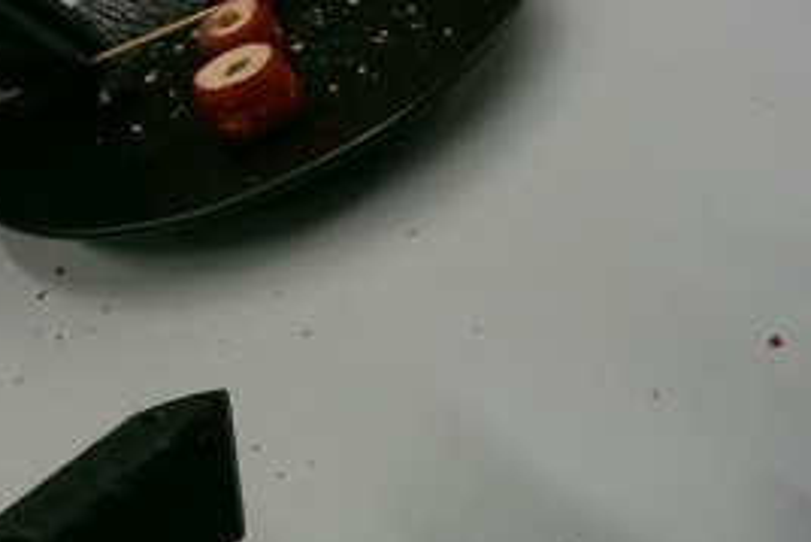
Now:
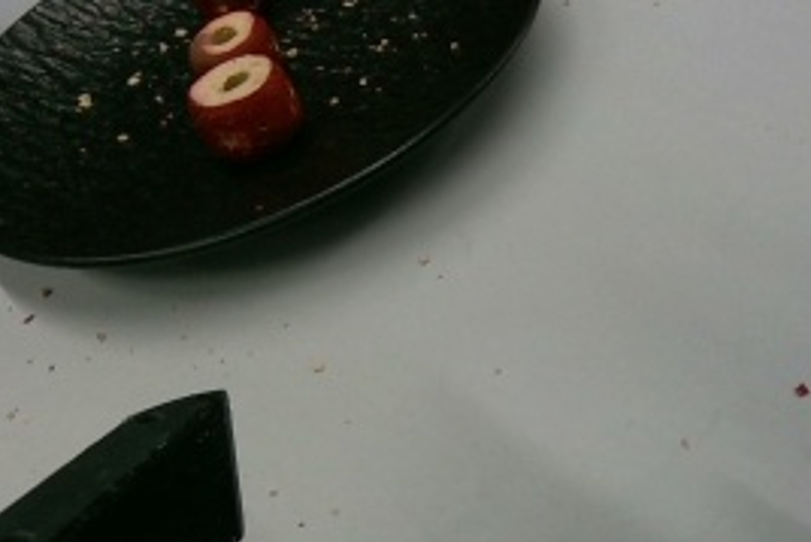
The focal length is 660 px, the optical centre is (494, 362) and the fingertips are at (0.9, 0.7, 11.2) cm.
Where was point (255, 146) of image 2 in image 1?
[255, 127]
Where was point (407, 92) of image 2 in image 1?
[401, 75]
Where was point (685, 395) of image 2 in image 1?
[659, 349]
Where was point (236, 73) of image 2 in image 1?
[238, 59]
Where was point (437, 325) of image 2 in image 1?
[422, 291]
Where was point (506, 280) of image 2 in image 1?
[491, 247]
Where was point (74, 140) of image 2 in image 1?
[91, 131]
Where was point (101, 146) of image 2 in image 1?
[116, 137]
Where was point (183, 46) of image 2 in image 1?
[196, 44]
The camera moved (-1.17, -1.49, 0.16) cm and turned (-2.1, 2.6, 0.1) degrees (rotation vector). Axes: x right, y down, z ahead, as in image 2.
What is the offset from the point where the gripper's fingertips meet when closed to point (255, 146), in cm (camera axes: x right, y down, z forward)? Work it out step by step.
Same point in image 1: (255, 127)
Lens distortion: small
Corrected for the turn = (255, 127) rotated by (2.1, -2.6, -0.1) degrees = (216, 95)
Shift in y = 95 - 146 = -51 px
Pixels from centre = 95 - 362 = -267 px
Depth = (focal length · move down - pixels from centre · move ahead) / shift = (660 · (-1.49) - (-267) · 0.16) / (-51) = (-983.4 - (-42.72)) / (-51) = -940.68 / (-51) = 18.4 cm
Right of the camera = (x - centre x) · depth / focal length = (255 - 494) · 18.4 / 660 = -6.7 cm
Down from the camera = (y - centre y) · depth / focal length = (146 - 362) · 18.4 / 660 = -6.0 cm
From the fingertips = (right, down, depth) - fingertips = (-6.7, -6.0, 18.4) - (0.9, 0.7, 11.2) = (-7.6, -6.7, 7.2) cm
Is that point where the fingertips would close? no
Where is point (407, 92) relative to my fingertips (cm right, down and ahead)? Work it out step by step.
Same point in image 1: (401, 75)
Lens distortion: small
Corrected for the turn = (401, 75) rotated by (2.1, -2.6, -0.1) degrees = (368, 44)
Shift in y = 44 - 92 = -48 px
Pixels from centre = 44 - 362 = -318 px
Depth = (focal length · move down - pixels from centre · move ahead) / shift = (660 · (-1.49) - (-318) · 0.16) / (-48) = (-983.4 - (-50.88)) / (-48) = -932.52 / (-48) = 19.4 cm
Right of the camera = (x - centre x) · depth / focal length = (407 - 494) · 19.4 / 660 = -2.6 cm
Down from the camera = (y - centre y) · depth / focal length = (92 - 362) · 19.4 / 660 = -7.9 cm
From the fingertips = (right, down, depth) - fingertips = (-2.6, -7.9, 19.4) - (0.9, 0.7, 11.2) = (-3.5, -8.6, 8.2) cm
Is that point where the fingertips would close? no
